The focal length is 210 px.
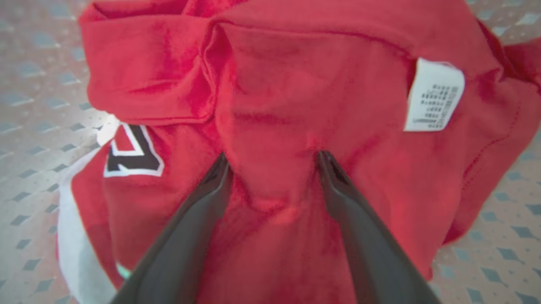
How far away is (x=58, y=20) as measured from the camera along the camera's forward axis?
0.233 feet

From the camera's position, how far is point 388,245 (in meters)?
0.06

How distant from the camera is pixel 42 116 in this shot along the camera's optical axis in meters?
0.08

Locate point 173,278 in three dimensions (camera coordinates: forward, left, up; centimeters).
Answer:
(5.5, 2.7, -3.6)

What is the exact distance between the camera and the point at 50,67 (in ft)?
0.25

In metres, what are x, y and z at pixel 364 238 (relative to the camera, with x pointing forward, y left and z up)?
(0.064, -0.029, -0.029)

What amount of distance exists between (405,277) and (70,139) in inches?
5.83

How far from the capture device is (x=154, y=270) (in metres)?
0.06

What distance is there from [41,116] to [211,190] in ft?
0.26

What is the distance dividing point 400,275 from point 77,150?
14.9 centimetres

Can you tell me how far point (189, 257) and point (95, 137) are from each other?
0.10 meters

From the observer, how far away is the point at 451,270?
109 mm

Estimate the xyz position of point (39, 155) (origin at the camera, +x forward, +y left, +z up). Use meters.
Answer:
(0.088, 0.105, -0.004)

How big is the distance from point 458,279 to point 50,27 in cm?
21.5

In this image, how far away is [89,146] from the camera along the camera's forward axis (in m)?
0.11

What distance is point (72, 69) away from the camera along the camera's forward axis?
85mm

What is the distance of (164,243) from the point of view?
61 mm
